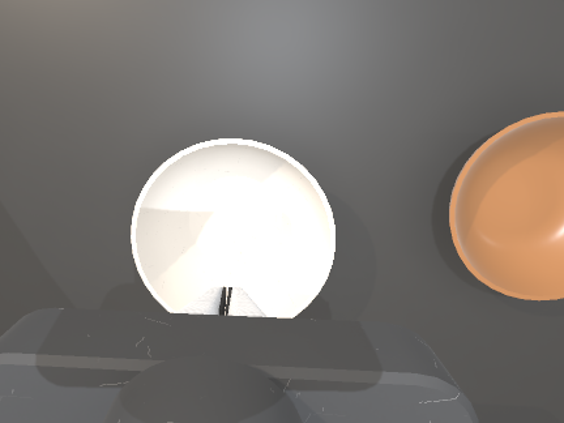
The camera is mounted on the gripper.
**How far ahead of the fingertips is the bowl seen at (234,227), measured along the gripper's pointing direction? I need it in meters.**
0.115

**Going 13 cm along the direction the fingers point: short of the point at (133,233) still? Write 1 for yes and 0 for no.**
0

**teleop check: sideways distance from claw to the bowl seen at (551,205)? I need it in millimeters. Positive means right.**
214

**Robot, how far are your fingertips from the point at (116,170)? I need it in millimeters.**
153

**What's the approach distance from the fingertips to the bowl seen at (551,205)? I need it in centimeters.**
11.3

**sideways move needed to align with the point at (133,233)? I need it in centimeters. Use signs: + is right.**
-6.4

